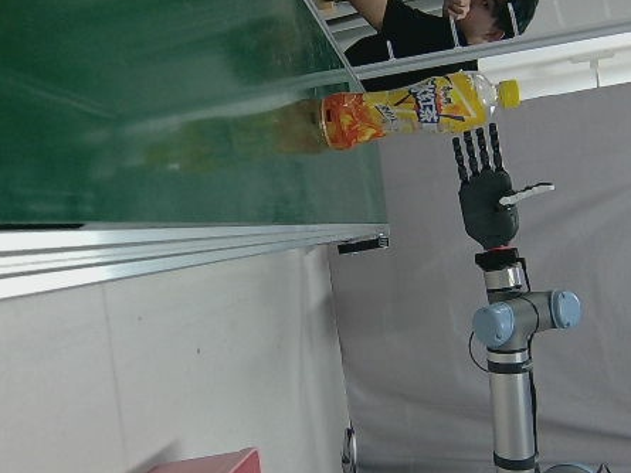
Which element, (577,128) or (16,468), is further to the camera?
(577,128)

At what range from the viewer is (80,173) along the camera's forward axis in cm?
21.6

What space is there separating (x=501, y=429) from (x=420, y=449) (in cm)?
55.7

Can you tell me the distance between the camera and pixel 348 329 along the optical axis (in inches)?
69.35

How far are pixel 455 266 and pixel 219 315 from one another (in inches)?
36.93

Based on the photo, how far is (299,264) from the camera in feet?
4.62

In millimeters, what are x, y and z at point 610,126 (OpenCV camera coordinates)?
(727, -271, 1607)

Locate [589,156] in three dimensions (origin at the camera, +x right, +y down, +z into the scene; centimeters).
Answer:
(68.0, -19.9, 162.2)

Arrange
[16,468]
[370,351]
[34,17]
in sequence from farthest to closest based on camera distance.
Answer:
1. [370,351]
2. [16,468]
3. [34,17]

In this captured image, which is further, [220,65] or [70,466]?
[70,466]

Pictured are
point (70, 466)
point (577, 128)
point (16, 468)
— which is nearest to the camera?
point (16, 468)

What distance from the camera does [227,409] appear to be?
88.6cm

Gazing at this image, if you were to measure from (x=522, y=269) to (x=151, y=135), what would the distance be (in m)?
1.15

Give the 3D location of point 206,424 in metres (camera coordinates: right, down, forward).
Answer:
(-0.135, 0.232, 0.810)

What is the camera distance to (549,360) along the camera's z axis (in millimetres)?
1658

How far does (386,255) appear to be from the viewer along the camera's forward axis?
1.73m

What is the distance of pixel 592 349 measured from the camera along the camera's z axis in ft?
5.36

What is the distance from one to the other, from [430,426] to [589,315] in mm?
500

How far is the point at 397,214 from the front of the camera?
1717mm

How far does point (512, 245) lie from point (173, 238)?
4.910 ft

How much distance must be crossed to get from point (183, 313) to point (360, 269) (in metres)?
1.00

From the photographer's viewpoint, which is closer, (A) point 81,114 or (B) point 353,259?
(A) point 81,114

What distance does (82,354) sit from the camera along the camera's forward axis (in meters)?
0.57
